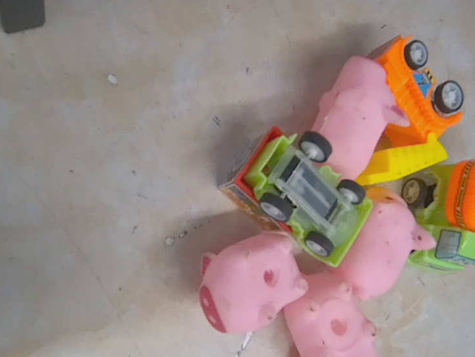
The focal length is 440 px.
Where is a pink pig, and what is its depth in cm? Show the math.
Location: (251, 277)
Edges: (236, 243), (265, 325)
Size in the image = √((265 - 236)² + (325 - 243)²) = 87 px
Physical size ≈ 2.9 cm
Distance from the camera = focal length · physical size / size in the image = 440 · 2.9 / 87 = 14.7 cm
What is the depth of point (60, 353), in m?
0.161
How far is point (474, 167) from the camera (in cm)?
18.4
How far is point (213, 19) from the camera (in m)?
0.184
